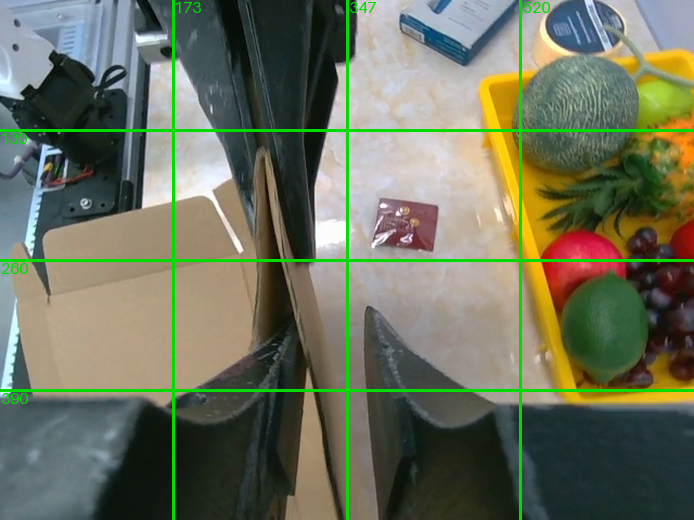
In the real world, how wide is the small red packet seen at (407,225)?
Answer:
About 7.2 centimetres.
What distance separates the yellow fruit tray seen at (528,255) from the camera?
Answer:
Estimated at 41.1 centimetres.
